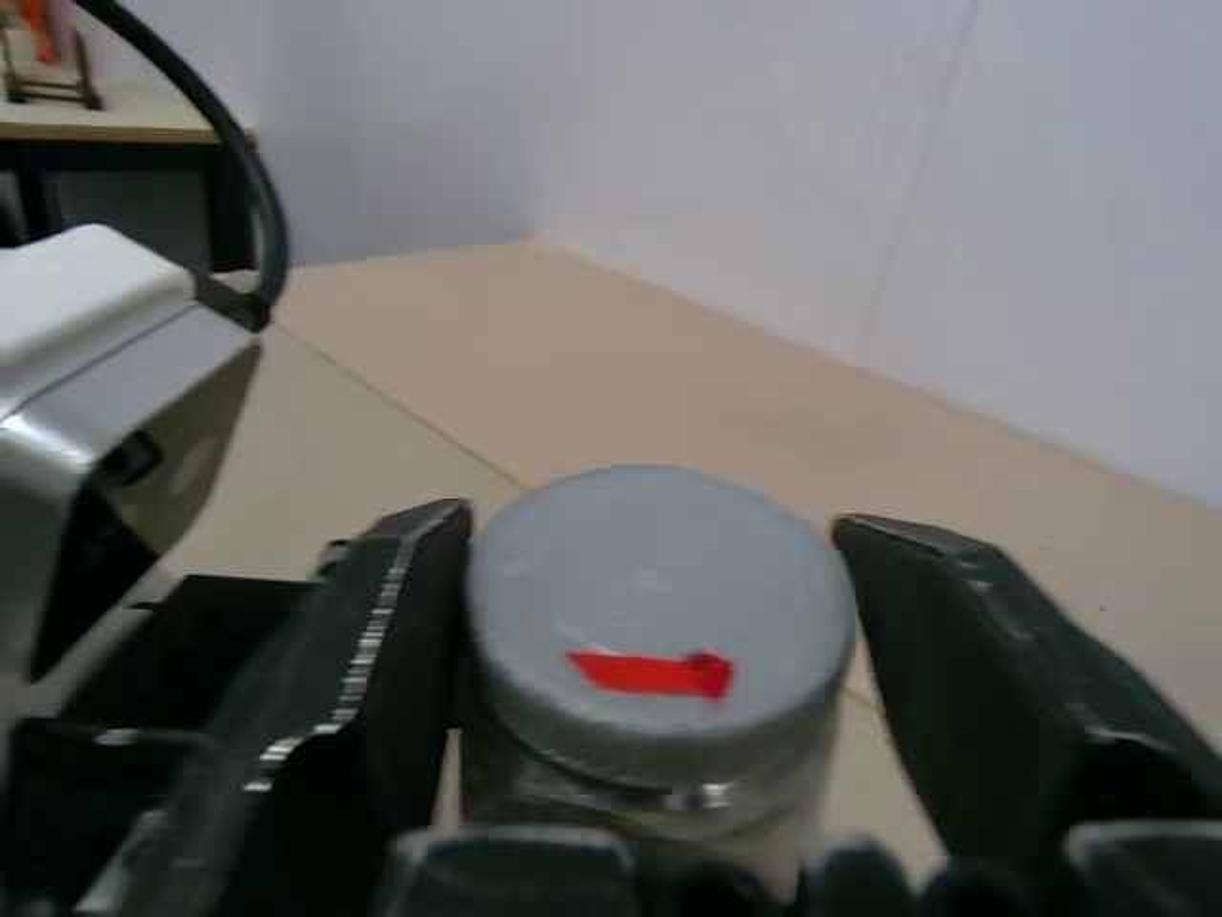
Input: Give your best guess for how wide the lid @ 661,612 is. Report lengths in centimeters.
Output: 4.1
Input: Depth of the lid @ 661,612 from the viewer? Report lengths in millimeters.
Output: 83
